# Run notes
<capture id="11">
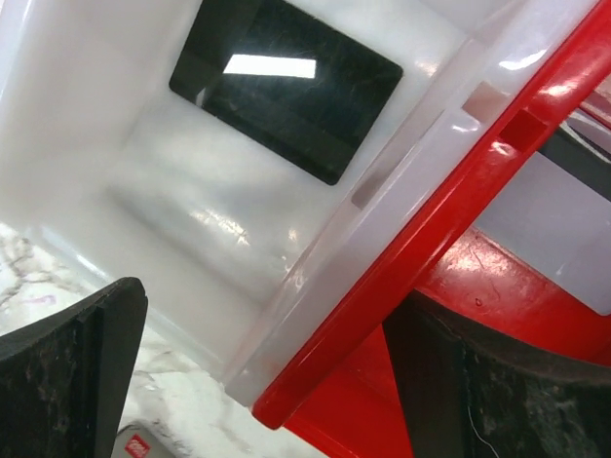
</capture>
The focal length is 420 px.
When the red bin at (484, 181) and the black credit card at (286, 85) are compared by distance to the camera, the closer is the red bin.
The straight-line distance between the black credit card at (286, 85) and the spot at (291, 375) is 11.5 cm.
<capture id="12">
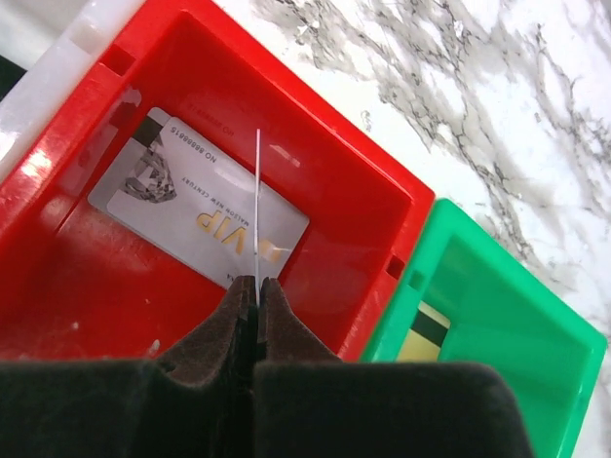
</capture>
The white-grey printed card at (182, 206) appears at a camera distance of 18.8 cm.
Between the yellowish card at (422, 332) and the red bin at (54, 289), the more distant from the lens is the yellowish card.
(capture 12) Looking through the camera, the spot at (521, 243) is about 30.4 cm away.
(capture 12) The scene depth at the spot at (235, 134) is 17.9 cm.
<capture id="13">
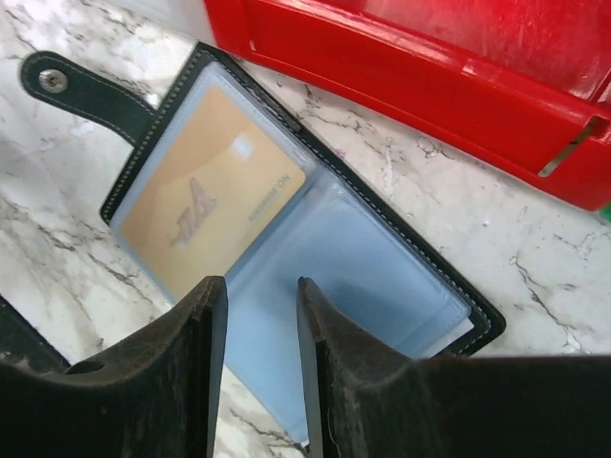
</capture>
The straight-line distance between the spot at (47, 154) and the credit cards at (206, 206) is 11.1 cm.
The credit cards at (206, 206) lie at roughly 17.6 cm from the camera.
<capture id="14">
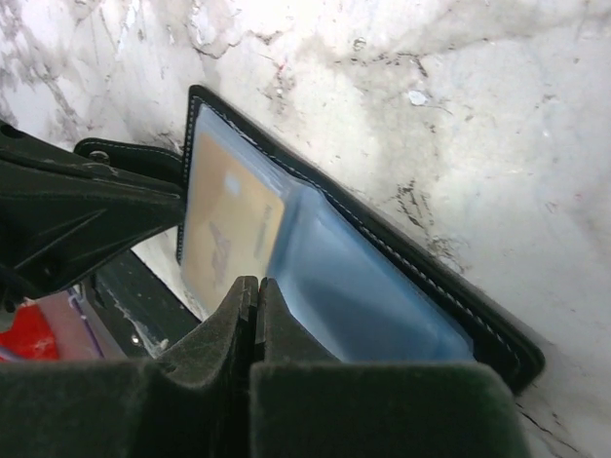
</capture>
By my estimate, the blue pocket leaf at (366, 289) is 13.2 cm from the camera.
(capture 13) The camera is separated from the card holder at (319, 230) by 16.4 cm.
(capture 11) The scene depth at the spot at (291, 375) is 11.7 cm.
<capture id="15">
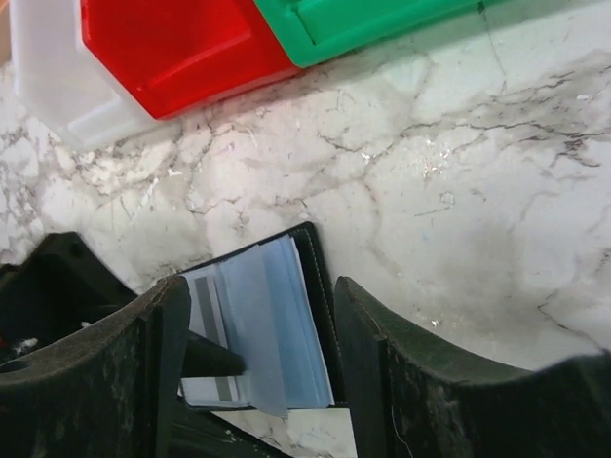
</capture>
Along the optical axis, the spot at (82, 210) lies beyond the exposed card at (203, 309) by 12.8 cm.
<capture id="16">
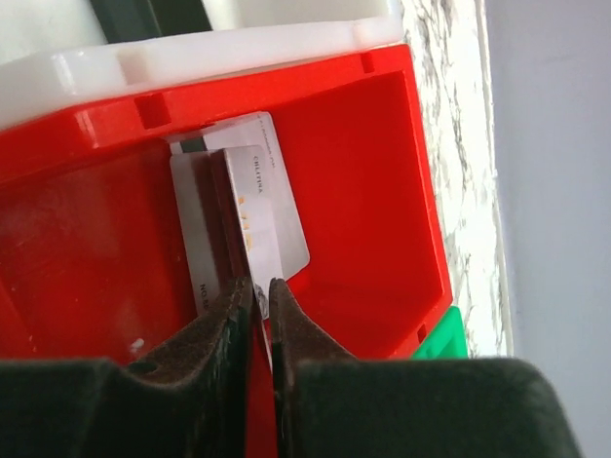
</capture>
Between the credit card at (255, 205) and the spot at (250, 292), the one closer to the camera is the spot at (250, 292).
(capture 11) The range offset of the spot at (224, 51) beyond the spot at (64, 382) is 8.5 cm.
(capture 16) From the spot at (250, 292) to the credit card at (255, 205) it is 8.4 cm.
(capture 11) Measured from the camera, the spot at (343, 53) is 16.8 cm away.
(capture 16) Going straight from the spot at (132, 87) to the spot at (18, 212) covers 7.7 cm.
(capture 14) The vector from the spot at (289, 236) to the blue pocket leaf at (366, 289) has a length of 3.4 cm.
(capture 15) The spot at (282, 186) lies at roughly 25.7 cm from the camera.
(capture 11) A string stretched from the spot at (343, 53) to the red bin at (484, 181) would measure 9.5 cm.
